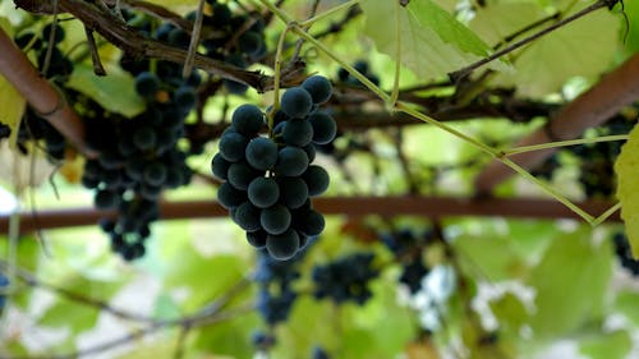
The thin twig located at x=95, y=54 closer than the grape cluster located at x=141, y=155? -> Yes.
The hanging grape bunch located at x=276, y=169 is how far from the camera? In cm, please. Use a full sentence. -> The camera sees the hanging grape bunch located at x=276, y=169 at a depth of 64.7 cm.
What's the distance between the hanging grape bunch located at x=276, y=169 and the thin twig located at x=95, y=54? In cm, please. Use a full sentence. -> Taking depth into account, the hanging grape bunch located at x=276, y=169 and the thin twig located at x=95, y=54 are 14.9 cm apart.
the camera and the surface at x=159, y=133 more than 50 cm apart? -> Yes.
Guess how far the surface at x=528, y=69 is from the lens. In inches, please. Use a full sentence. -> The z-distance from the camera to the surface at x=528, y=69 is 35.2 in.
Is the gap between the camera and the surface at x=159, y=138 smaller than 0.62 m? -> No.
